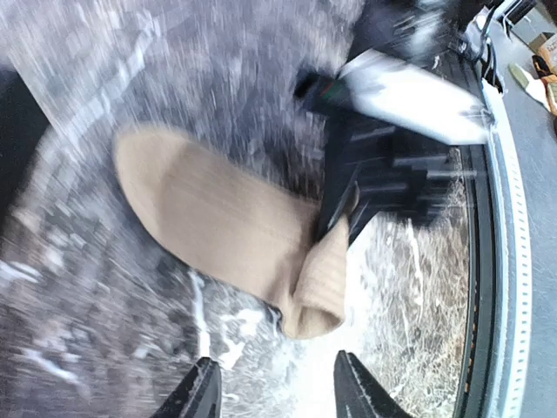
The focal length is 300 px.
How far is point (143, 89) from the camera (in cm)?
20.8
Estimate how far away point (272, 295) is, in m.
0.187
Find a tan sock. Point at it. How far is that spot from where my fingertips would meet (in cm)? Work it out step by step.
Where the fingertips would meet: pixel (278, 368), depth ≈ 9.2 cm
Tan sock: pixel (238, 228), depth ≈ 19.5 cm
Ahead = object depth − fingertip depth = 19.5 − 9.2 = 10.3 cm
Right of the fingertips ≈ -2.4 cm
Down from the fingertips ≈ -4.2 cm
Distance = √(ahead² + right² + down²) = √(10.3² + (-2.4)² + (-4.2)²) = 11.4 cm
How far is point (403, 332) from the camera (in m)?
0.200
